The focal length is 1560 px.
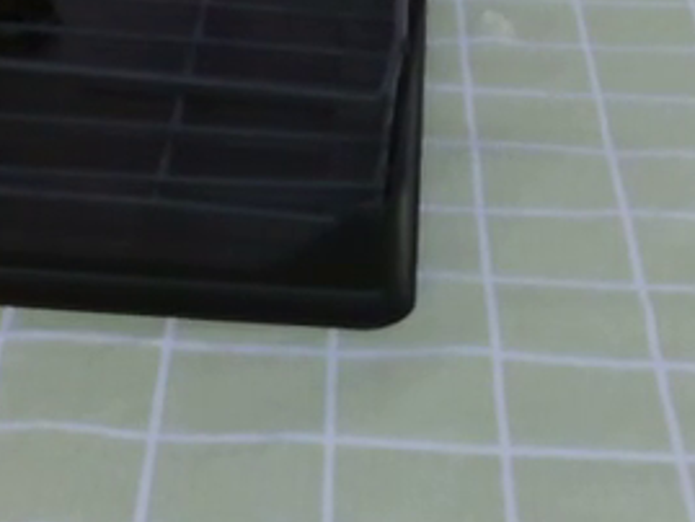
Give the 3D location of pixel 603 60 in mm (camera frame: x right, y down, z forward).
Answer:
(90, -70, 560)

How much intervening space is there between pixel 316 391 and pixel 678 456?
0.097 metres

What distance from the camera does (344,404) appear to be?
0.413 m

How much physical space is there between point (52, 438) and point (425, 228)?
13.8cm

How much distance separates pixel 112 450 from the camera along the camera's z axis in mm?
395

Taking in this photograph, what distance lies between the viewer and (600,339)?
0.442 m

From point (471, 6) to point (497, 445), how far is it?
0.743 feet

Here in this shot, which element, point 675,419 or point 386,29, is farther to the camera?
point 386,29

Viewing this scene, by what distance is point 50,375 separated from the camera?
414 millimetres

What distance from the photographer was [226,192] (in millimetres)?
463

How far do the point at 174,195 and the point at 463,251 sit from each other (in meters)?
0.087

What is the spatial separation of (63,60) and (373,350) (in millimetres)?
164

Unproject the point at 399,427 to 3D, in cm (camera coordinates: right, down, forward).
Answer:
(1.4, 4.4, 40.9)

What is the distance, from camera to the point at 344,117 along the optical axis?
502 millimetres

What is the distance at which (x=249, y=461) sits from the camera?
1.296 ft

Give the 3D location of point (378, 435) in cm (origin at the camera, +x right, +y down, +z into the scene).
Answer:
(0.8, 4.5, 40.6)

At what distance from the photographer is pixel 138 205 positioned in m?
0.461

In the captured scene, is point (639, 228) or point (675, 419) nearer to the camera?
point (675, 419)

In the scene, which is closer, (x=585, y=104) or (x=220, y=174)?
(x=220, y=174)

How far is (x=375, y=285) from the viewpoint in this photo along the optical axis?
438mm

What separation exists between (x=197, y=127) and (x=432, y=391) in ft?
0.365
